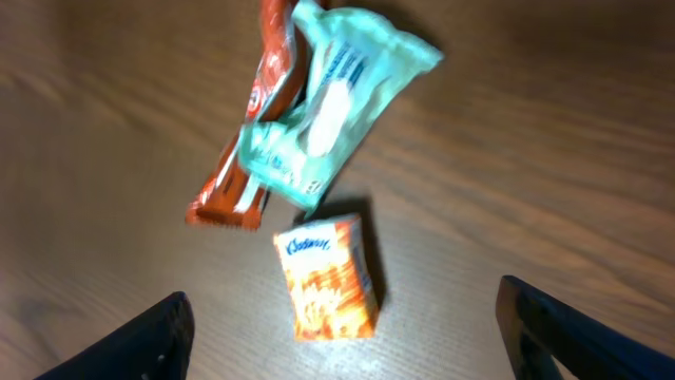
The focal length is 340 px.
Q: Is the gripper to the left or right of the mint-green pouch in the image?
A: left
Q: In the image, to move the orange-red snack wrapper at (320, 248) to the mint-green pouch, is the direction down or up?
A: up
